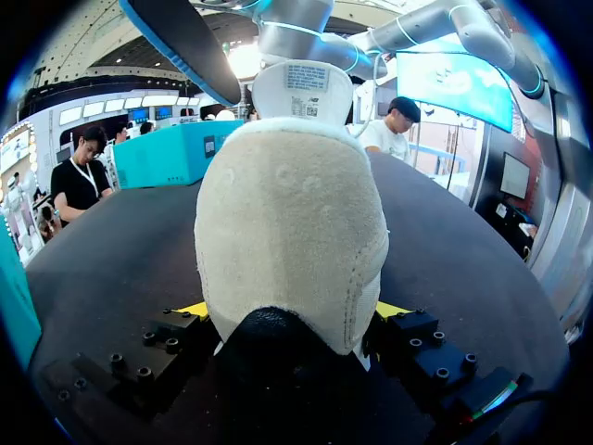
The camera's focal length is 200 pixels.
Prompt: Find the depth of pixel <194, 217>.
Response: 25.8 centimetres

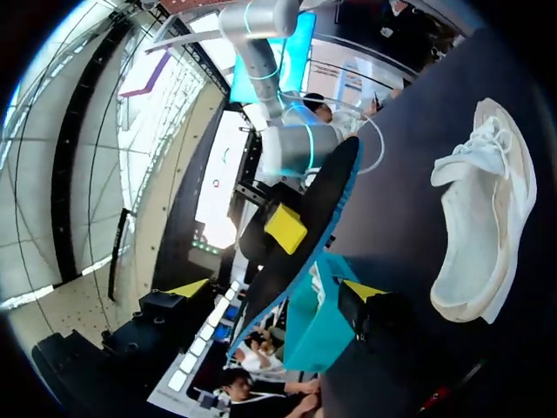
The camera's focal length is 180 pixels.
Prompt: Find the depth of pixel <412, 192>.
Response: 34.8 centimetres

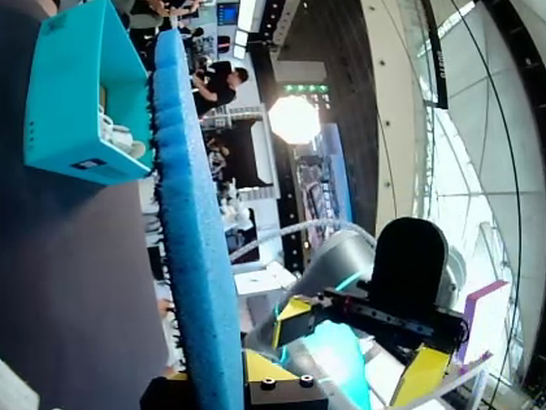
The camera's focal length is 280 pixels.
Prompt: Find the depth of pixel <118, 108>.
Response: 64.7 centimetres

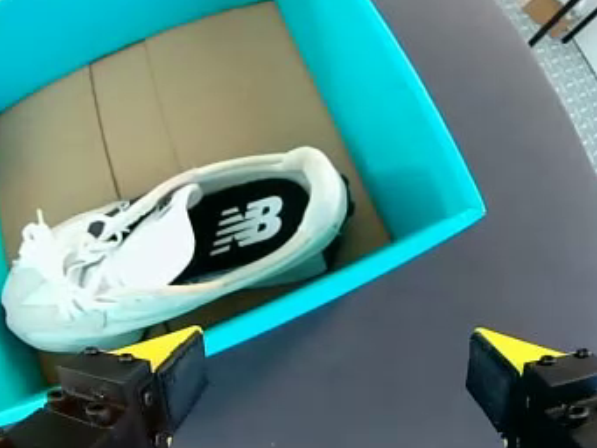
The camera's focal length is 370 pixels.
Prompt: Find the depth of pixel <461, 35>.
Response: 38.3 centimetres

